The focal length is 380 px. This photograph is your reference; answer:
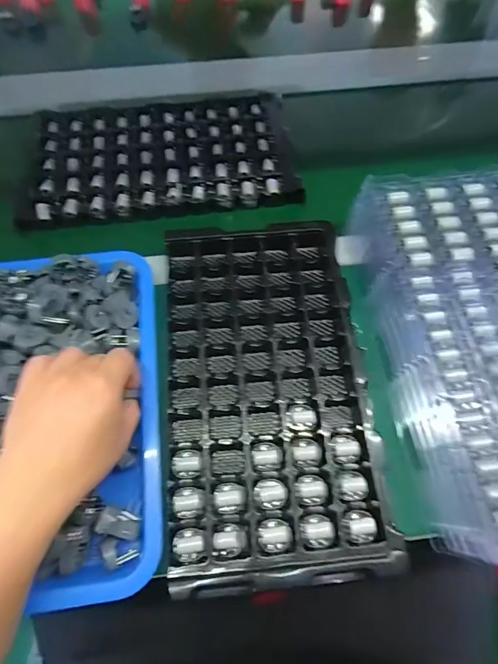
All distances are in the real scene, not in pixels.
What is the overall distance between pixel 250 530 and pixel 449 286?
0.30m

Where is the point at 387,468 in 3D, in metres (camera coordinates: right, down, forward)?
(0.142, 0.140, 0.386)

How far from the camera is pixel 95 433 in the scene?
0.28 metres

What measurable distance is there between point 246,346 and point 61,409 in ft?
0.60

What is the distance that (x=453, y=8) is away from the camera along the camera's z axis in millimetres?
1026

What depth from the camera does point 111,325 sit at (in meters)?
0.39

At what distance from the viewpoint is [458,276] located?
0.38m

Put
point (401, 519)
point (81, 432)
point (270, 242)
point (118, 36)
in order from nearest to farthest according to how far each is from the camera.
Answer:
1. point (81, 432)
2. point (401, 519)
3. point (270, 242)
4. point (118, 36)

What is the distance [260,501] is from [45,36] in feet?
2.78

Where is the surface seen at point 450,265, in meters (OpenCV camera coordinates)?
(0.204, -0.067, 0.382)

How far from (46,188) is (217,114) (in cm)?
26.3

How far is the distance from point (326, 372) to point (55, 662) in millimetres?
418

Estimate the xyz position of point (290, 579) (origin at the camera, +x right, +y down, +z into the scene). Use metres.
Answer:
(0.034, 0.200, 0.305)

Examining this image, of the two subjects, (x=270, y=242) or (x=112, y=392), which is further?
(x=270, y=242)

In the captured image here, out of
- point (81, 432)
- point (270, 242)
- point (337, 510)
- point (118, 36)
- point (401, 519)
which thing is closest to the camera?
point (81, 432)

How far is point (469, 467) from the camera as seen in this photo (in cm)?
31.4

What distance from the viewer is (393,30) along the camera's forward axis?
124.4 centimetres

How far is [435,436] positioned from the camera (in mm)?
337

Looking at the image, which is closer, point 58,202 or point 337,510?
point 337,510

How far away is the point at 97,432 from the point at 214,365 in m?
0.15

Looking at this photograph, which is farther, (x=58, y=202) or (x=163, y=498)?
(x=58, y=202)

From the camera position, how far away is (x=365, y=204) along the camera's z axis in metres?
0.42

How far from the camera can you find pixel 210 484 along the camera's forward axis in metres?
0.34
